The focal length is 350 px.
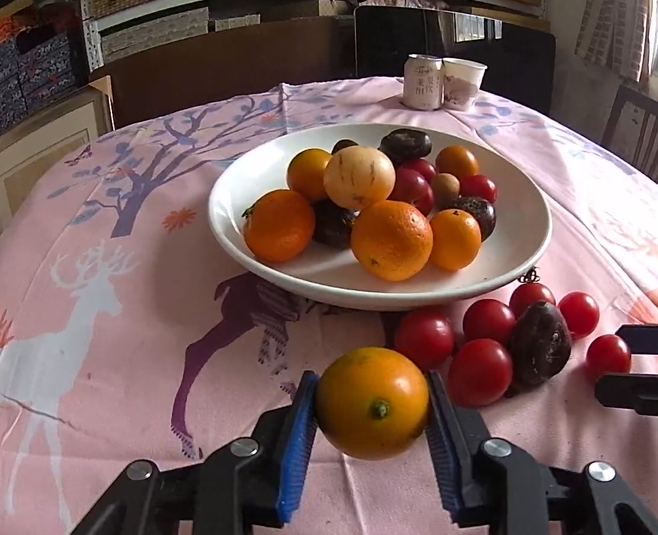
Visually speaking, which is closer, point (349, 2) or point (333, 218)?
point (333, 218)

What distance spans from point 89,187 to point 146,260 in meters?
0.243

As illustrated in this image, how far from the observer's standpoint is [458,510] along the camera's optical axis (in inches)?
2.29

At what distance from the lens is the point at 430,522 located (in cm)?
11.2

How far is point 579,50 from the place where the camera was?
3.458ft

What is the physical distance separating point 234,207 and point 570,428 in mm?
259

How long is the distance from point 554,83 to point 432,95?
4.435ft

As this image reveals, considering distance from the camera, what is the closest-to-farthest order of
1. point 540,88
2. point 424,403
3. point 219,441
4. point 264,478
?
point 264,478
point 424,403
point 219,441
point 540,88

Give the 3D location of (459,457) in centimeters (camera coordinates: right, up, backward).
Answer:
(3.0, -4.4, -7.0)

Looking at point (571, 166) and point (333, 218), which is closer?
point (333, 218)

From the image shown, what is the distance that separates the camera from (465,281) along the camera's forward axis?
0.206m

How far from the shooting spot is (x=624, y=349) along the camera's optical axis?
13.8cm

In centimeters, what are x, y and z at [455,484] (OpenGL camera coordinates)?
(2.7, -4.8, -6.4)

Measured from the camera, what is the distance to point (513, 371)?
0.146m

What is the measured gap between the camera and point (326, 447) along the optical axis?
144 millimetres

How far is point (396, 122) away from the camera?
0.470 meters

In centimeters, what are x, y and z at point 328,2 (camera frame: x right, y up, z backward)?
(-3.5, 101.0, -106.9)

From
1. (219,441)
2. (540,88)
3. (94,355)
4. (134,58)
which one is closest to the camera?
(219,441)

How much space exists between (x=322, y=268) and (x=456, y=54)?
4.329 feet

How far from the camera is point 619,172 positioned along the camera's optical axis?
34.9 centimetres

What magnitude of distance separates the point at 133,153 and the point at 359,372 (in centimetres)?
50.8

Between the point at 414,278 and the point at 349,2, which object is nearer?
the point at 414,278

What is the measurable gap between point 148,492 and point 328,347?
133mm
